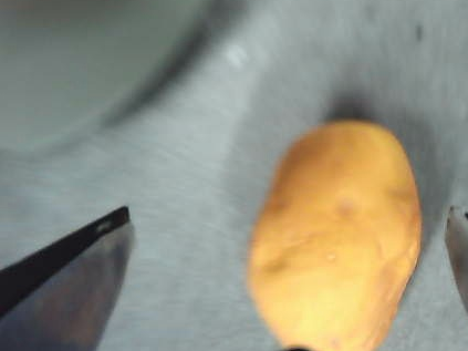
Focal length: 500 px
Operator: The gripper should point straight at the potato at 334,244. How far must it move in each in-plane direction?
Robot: Right by 1.5cm / down by 2.5cm.
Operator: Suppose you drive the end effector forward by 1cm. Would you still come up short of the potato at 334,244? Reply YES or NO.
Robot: YES.
